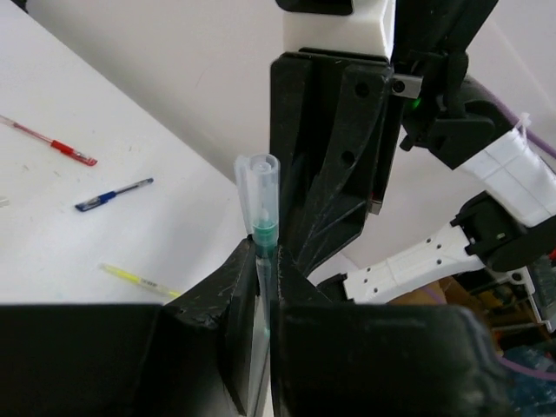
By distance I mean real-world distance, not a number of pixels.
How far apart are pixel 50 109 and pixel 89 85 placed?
11.3 cm

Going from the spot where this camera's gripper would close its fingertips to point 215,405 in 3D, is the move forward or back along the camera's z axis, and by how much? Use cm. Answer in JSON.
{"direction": "back", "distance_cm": 8.8}

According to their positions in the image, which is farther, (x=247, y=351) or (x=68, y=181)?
(x=68, y=181)

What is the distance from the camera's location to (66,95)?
0.577m

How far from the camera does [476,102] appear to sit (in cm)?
25.1

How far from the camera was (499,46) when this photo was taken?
0.541m

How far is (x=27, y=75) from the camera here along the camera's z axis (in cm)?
54.7

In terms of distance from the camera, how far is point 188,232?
59.3cm

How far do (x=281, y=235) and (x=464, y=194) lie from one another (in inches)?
26.90

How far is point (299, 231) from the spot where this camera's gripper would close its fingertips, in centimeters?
3.0

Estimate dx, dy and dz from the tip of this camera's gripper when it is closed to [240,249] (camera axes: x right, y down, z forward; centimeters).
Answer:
(-0.8, -0.2, -1.8)

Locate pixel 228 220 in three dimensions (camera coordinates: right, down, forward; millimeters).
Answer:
(-98, 17, 685)

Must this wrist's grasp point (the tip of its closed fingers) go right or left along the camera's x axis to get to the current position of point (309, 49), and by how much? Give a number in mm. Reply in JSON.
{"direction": "right", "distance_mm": 22}

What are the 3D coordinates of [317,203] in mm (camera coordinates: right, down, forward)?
(20, -4, 172)

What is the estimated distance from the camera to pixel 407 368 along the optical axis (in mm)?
31

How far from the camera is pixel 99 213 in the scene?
1.630 ft

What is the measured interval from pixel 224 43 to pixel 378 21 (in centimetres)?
56.4

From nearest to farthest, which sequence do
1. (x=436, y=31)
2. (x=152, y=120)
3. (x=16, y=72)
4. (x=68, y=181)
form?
(x=436, y=31), (x=68, y=181), (x=16, y=72), (x=152, y=120)

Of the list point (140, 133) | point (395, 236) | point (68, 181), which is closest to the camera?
point (68, 181)

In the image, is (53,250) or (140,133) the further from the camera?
(140,133)

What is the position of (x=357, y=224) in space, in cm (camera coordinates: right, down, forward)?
(5.0, 0.8, 21.3)

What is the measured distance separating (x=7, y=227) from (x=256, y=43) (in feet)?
1.626

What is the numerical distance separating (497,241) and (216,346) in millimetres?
465

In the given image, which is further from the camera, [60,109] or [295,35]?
[60,109]

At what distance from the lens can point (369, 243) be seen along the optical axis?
0.861 meters

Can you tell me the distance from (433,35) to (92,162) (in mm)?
510

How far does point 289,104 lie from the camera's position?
0.570 feet
